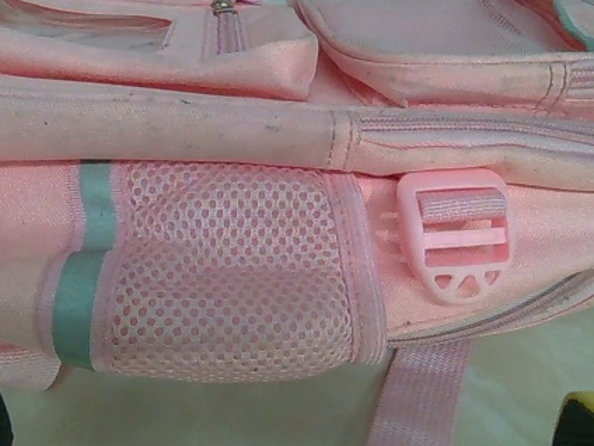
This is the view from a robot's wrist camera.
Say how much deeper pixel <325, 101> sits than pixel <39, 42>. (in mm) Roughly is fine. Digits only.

29

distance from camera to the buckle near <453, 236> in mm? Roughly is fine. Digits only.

160

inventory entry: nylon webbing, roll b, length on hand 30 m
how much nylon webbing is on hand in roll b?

there's 30 m of nylon webbing on hand in roll b.

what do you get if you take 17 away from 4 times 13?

it's 35

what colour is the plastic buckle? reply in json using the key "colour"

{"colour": "pink"}

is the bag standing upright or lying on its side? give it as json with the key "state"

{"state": "lying on its side"}

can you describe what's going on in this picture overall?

a pink bag with zips and a mesh side pocket is lying on its side on a pale, smooth surface. it has some coloured trim, a plastic buckle and a strap hanging down, and the fabric looks a bit grubby in places. dark bits of what's probably the gripper poke in at the bottom corners.

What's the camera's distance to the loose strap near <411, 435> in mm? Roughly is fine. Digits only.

182

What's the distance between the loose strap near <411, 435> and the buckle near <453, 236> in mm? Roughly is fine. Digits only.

70

